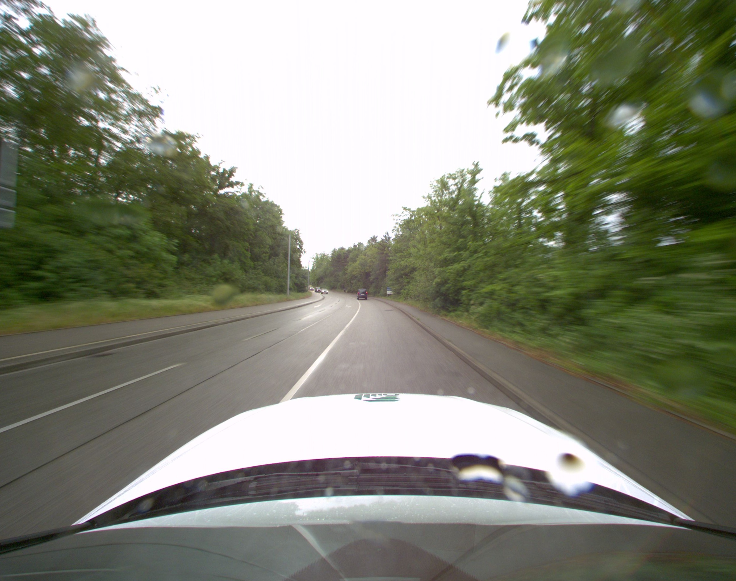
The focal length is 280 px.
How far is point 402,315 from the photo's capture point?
16711 millimetres

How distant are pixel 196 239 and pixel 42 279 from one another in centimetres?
1725

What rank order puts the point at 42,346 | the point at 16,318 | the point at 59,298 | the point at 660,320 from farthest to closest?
the point at 59,298 → the point at 16,318 → the point at 42,346 → the point at 660,320

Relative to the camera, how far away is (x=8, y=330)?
7.82 m

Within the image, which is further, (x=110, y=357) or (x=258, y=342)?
(x=258, y=342)

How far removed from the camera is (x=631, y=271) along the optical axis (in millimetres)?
5274

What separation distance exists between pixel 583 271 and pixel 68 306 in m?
15.9

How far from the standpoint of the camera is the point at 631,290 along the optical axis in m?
5.85

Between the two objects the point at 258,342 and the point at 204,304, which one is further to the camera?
the point at 204,304

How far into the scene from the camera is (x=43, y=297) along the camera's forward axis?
409 inches

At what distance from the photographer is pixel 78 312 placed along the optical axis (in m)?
10.0

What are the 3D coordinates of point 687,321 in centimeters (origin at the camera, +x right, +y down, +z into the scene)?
(423, 43, 370)

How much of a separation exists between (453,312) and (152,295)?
17.0 meters

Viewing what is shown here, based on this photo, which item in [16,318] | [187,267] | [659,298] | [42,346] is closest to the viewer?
[659,298]

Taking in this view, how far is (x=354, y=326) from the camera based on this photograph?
11.9 metres

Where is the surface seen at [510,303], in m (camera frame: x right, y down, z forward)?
(4.50, 0.48, 9.03)

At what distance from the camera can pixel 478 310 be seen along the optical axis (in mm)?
9655

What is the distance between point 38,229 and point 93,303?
3042mm

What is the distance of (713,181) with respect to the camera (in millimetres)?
4299

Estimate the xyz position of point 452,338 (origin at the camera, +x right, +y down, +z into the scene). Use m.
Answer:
(2.29, 1.42, 8.00)

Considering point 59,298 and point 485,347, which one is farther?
point 59,298

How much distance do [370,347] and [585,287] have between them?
17.0 feet

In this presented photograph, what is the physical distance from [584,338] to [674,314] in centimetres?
176
